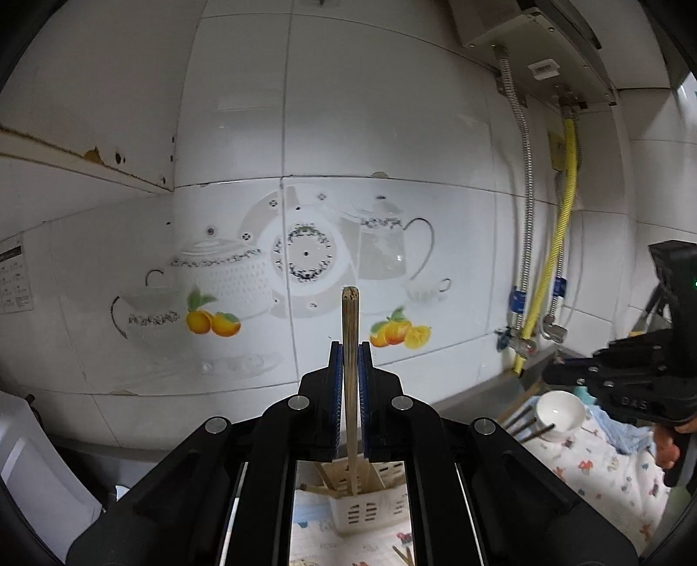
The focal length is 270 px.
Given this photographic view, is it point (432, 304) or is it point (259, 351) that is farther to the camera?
point (432, 304)

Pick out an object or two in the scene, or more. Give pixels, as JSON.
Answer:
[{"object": "pale wooden chopstick", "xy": [350, 316]}, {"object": "white slotted utensil basket", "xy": [370, 516]}]

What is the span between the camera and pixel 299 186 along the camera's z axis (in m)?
0.278

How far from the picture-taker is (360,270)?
32.3 centimetres

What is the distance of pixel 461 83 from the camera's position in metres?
0.319

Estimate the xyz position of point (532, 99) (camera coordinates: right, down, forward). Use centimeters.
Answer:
(39.1, -39.4, 37.6)

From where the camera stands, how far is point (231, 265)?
27.1cm

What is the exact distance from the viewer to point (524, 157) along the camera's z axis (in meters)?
0.323

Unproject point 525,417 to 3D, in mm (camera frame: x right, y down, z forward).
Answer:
(397, 308, 457)

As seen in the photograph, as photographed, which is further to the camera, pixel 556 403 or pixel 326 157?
pixel 556 403

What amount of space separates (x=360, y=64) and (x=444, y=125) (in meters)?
0.147

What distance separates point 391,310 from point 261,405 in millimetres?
216

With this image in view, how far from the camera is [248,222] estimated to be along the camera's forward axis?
0.267 meters

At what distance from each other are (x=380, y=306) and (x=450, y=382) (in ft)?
0.714

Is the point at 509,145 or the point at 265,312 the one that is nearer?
the point at 265,312

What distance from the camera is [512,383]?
0.473 metres

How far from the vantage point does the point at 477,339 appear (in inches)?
16.81

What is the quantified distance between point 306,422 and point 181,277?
25.2 cm
